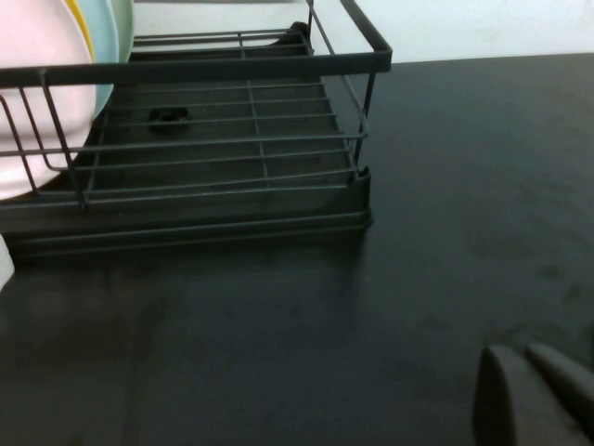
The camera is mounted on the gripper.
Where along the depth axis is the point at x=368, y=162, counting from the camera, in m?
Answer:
Close to 0.50 meters.
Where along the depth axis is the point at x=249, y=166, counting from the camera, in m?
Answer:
Close to 0.47 meters.
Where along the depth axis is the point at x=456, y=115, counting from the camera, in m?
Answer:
Close to 0.57 meters.
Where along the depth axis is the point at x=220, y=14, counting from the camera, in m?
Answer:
Close to 0.66 meters.
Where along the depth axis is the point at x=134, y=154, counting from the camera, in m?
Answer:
Close to 0.47 meters.
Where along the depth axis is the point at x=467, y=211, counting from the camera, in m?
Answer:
Close to 0.45 meters.
